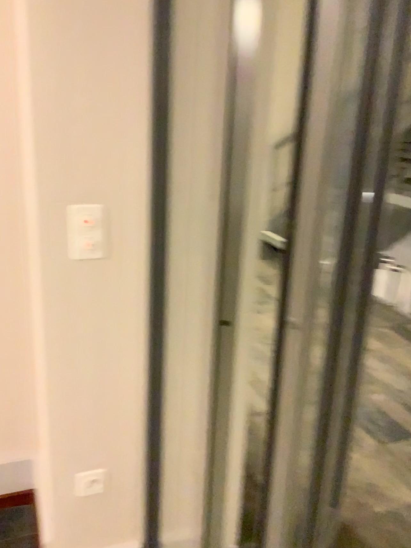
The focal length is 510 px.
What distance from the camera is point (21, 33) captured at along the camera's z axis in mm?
1205

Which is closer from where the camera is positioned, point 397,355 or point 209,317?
point 209,317

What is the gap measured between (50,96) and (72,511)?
4.00 feet

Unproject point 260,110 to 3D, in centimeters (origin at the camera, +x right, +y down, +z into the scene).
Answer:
(9, -27, 83)

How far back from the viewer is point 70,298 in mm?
1355

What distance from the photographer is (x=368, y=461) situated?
2329mm

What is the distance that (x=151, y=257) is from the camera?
50.9 inches

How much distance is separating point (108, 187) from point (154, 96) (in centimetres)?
26

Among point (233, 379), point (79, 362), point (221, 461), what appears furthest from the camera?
point (79, 362)

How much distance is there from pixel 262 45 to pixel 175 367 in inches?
35.6

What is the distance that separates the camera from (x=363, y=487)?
7.08 feet

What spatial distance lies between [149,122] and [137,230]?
0.29m

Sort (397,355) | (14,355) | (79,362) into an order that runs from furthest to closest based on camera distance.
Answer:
(397,355)
(14,355)
(79,362)

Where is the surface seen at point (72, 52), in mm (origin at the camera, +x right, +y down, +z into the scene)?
(-310, -516, 1175)

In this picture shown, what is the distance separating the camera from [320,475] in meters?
1.91

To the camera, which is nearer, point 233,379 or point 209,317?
point 233,379

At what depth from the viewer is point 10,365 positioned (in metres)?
1.80

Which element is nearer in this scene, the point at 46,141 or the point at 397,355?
the point at 46,141

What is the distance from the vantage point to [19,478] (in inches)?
76.6

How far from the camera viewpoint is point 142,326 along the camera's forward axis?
1.47m

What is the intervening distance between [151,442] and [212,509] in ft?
1.34

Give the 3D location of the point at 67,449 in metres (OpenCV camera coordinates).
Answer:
(-0.41, 0.52, 1.51)

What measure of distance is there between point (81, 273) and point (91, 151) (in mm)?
321
